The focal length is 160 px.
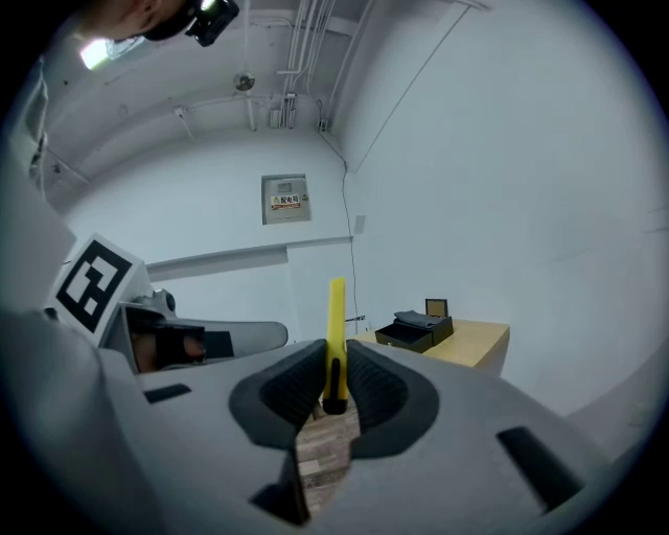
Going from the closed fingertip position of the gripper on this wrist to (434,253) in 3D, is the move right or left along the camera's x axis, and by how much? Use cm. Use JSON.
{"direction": "right", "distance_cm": 55.7}

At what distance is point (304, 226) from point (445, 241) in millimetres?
1126

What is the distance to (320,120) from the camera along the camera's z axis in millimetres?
1526

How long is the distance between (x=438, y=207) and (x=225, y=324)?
94.7cm

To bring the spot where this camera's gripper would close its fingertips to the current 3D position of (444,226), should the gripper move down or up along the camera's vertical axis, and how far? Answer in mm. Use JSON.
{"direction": "up", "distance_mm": 247}

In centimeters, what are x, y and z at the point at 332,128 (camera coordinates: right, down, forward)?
(-3.7, -170.6, 161.7)

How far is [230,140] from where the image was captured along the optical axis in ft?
4.472

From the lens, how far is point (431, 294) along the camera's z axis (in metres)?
0.841

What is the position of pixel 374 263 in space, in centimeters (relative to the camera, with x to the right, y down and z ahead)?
(34.8, -0.1, 138.6)

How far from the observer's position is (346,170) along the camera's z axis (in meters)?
1.620

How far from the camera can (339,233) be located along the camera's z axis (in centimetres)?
148.4

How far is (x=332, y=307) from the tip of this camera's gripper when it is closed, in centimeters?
2.6

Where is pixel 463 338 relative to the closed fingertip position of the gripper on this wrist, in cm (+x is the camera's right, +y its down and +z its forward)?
(51.6, 24.3, 38.7)

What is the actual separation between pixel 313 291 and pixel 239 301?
2.233ft

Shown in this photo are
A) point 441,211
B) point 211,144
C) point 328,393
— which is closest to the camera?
point 328,393

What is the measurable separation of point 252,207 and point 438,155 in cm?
147.7

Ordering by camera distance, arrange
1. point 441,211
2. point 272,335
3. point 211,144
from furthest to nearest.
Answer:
point 211,144 → point 441,211 → point 272,335

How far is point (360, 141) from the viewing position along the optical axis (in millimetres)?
1272

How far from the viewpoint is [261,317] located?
1.311 meters

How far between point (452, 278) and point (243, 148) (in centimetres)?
223.8

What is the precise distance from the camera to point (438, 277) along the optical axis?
2.578 ft

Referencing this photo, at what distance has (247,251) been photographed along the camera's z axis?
1.332 meters

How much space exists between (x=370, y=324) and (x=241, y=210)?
1618 millimetres

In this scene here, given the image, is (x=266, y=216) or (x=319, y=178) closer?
(x=266, y=216)

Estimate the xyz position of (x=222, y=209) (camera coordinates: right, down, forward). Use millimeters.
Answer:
(-1062, -509, 1245)

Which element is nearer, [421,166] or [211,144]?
[421,166]
